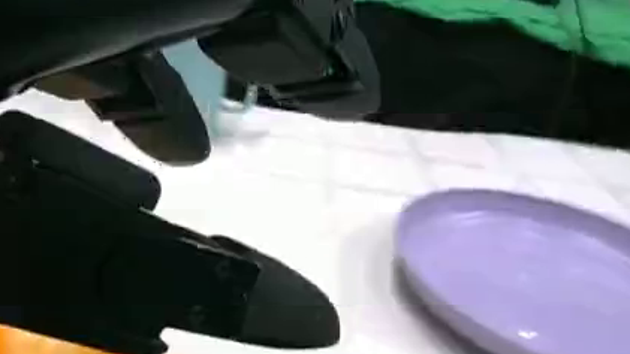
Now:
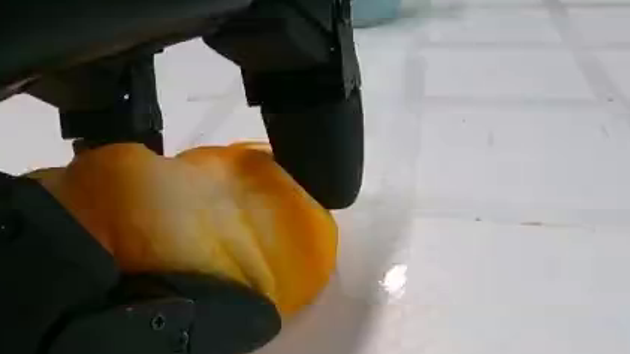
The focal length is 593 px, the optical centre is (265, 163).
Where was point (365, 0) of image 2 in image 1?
hidden
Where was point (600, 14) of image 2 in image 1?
[354, 155]
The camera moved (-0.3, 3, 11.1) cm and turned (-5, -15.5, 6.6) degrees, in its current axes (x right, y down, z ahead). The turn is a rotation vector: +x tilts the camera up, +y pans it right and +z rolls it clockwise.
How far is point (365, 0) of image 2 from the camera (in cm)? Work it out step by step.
Same point in image 1: hidden, so can't triangulate
Depth ≈ 37.6 cm
